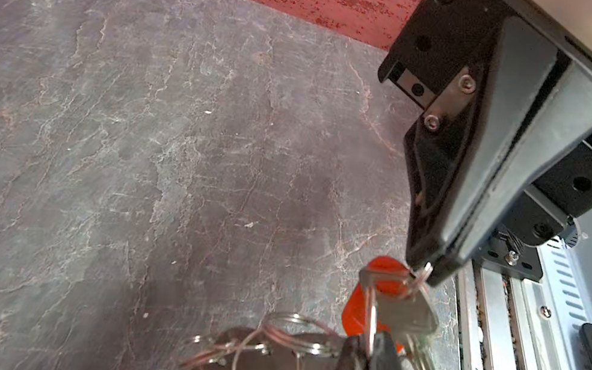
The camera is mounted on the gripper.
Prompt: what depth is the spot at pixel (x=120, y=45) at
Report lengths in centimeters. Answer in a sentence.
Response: The camera is separated from the spot at pixel (x=120, y=45) by 48.0 centimeters.

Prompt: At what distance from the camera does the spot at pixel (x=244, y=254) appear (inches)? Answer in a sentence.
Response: Relative to the camera, the spot at pixel (x=244, y=254) sits at a depth of 13.3 inches.

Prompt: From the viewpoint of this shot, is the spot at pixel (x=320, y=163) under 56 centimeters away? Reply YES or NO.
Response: YES

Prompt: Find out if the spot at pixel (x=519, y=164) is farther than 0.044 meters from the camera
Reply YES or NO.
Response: YES

